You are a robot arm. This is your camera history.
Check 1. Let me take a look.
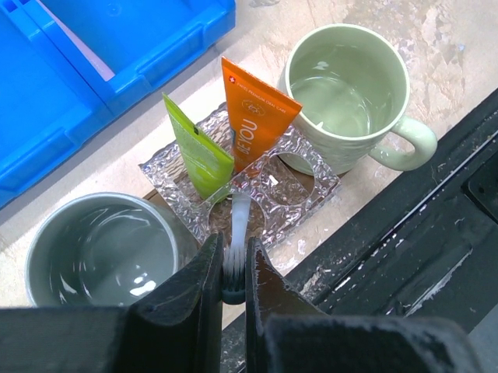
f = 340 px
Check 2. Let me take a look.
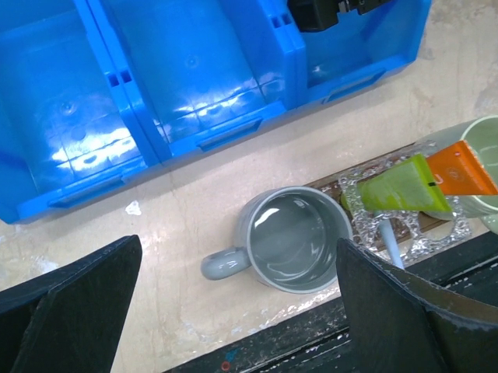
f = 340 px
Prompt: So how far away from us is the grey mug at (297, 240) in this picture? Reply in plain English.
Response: It's about 14in away.

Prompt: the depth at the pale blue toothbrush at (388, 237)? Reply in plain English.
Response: 11in, roughly.

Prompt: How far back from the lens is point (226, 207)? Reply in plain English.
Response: Close to 15in.

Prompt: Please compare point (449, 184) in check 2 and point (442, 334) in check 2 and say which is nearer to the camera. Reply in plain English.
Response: The nearer one is point (442, 334) in check 2.

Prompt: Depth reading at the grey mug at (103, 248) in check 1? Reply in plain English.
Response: The camera is 11in from the grey mug at (103, 248) in check 1.

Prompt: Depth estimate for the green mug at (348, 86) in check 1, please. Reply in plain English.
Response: Approximately 12in.

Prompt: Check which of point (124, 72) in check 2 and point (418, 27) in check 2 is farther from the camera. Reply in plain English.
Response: Point (418, 27) in check 2 lies farther out.

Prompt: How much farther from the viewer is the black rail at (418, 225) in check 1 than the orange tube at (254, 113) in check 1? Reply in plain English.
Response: Depth difference is 6in.

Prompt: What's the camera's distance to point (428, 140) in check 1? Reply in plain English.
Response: The camera is 9in from point (428, 140) in check 1.

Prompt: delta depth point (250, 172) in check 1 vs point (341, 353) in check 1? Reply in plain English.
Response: That's about 8in.

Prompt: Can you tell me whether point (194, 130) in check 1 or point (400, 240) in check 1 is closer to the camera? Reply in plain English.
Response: Pretty sure it's point (194, 130) in check 1.

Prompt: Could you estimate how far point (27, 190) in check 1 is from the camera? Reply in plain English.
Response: It's roughly 13in from the lens.

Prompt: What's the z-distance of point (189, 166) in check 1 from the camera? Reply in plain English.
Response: About 8in from the camera.

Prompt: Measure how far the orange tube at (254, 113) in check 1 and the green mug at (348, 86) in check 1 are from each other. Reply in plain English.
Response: Estimated: 6in.

